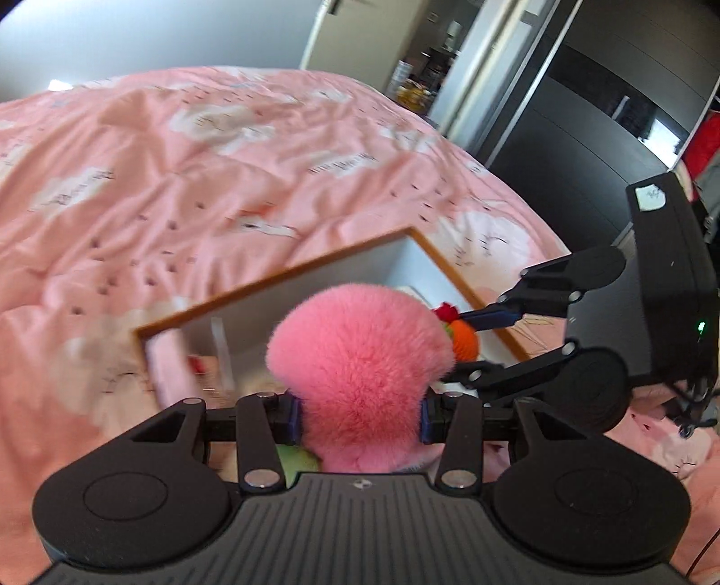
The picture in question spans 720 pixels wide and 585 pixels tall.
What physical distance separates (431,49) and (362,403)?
5.08 metres

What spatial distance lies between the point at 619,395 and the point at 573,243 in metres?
1.94

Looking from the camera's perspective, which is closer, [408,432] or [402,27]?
[408,432]

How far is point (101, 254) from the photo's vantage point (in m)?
0.33

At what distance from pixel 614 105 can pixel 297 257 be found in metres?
1.86

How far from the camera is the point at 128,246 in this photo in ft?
1.17

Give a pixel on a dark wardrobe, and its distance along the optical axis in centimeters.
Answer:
(585,113), 131.0 centimeters

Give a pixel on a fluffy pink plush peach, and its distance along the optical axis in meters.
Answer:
(360, 361), 0.121 meters

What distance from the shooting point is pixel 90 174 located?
0.39m

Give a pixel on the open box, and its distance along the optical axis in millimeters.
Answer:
(279, 274), 277 millimeters

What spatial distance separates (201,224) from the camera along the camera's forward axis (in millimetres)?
419

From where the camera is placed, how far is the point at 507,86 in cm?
161.5

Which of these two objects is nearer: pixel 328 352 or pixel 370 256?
pixel 328 352

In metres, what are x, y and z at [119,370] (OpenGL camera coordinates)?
(-0.239, -0.068, -0.263)

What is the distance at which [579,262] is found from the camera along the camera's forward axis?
19.1cm

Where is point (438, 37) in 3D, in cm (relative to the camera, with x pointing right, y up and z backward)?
(114.7, 393.6, -376.6)

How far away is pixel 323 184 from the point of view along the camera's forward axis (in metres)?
0.59

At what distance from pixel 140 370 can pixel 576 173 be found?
2026 mm

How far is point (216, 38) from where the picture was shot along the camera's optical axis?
1.32 meters

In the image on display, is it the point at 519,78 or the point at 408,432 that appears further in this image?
the point at 519,78
